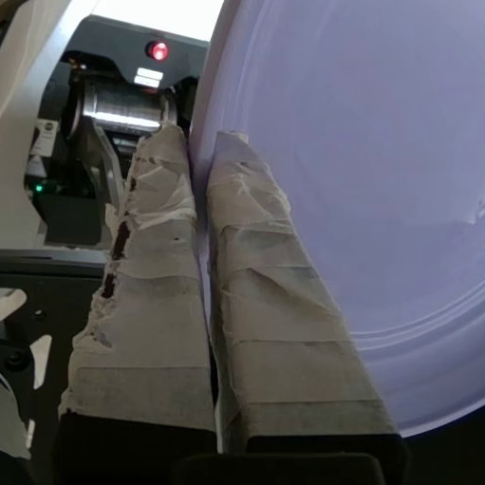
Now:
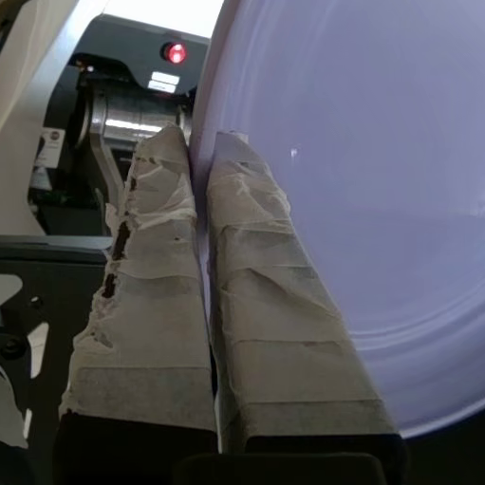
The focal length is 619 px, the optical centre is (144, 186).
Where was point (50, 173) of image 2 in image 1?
[45, 161]
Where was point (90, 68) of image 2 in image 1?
[83, 66]
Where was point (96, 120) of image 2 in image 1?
[87, 112]
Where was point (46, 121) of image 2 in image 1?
[41, 113]
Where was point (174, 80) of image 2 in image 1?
[158, 75]
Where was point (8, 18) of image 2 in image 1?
[5, 19]
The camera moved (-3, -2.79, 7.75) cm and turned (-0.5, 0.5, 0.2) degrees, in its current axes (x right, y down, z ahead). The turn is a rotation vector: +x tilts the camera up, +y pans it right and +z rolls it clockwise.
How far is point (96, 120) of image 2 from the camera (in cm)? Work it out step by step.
Match in image 1: (87, 112)
Lens distortion: small
With the camera's turn undone = (87, 112) rotated by (0.5, -0.5, -0.2) degrees = (81, 107)
Parallax in x = 81 - 96 = -15 px
Pixels from centre = 81 - 144 = -63 px
Depth = (focal length · move right - pixels from centre · move ahead) / parallax = (619 · (-3) - (-63) · 7.75) / (-15) = (-1857 - (-488.25)) / (-15) = -1368.75 / (-15) = 91.2 cm
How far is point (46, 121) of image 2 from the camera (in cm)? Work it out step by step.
Match in image 1: (41, 113)
Lens distortion: small
With the camera's turn undone = (41, 113) rotated by (0.5, -0.5, -0.2) degrees = (35, 108)
Parallax in y = 108 - 121 = -13 px
Pixels from centre = 108 - 186 = -78 px
Depth = (focal length · move down - pixels from centre · move ahead) / parallax = (619 · (-2.79) - (-78) · 7.75) / (-13) = (-1727.01 - (-604.5)) / (-13) = -1122.51 / (-13) = 86.3 cm
